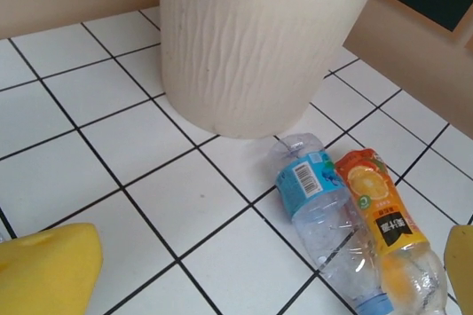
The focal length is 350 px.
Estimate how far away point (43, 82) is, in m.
0.447
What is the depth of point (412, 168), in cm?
50.8
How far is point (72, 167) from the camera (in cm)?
37.5
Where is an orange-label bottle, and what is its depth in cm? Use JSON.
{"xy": [361, 169], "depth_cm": 40.3}
